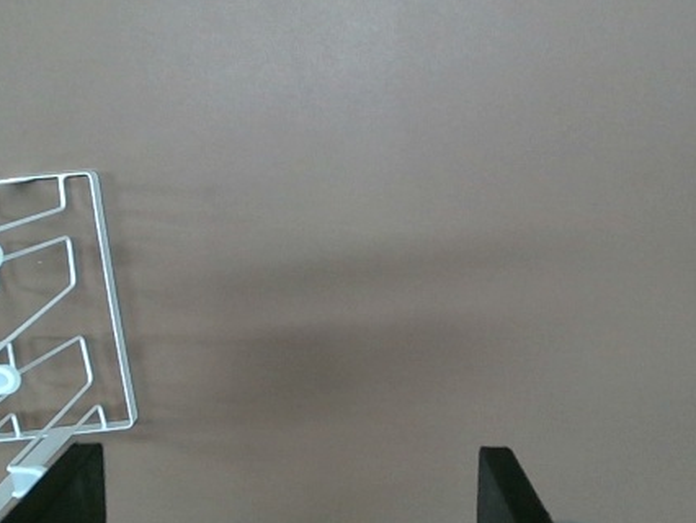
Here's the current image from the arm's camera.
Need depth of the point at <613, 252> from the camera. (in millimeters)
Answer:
536 mm.
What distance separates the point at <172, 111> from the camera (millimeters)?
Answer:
509 mm.
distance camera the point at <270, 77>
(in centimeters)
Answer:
50.4 cm.
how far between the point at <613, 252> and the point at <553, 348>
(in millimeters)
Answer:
97 mm.
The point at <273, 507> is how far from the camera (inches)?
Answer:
23.0 in.
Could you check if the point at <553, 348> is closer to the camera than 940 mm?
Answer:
Yes.
